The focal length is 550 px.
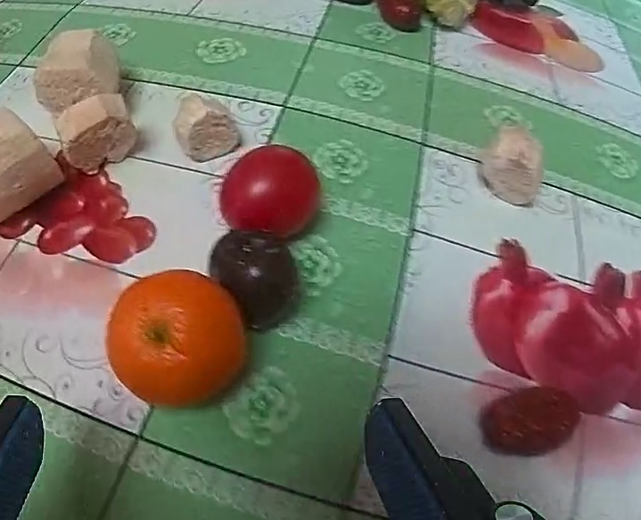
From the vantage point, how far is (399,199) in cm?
19.5

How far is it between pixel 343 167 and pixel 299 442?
4.05 inches

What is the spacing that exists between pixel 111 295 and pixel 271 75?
0.411 ft

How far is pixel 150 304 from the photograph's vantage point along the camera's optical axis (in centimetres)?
12.5

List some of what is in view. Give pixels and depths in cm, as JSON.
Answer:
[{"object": "dark plum", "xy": [254, 280], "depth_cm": 14.2}, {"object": "orange", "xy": [176, 335], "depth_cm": 12.3}]

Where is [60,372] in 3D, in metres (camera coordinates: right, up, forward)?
(-0.073, -0.033, 0.141)

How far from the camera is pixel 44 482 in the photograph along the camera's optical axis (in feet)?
0.400

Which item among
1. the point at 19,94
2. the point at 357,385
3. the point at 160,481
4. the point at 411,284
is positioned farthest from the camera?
the point at 19,94

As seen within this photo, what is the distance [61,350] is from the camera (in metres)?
0.145

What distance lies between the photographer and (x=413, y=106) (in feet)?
0.749

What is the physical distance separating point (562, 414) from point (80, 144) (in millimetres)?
172

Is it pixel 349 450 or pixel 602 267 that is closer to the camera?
pixel 349 450

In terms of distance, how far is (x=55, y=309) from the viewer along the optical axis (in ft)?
0.499

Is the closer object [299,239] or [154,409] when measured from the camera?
[154,409]

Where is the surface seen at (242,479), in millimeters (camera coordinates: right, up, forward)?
(-18, -56, 132)

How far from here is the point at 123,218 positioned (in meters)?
0.176

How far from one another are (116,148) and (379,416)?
0.133m

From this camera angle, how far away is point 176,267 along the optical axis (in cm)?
16.7
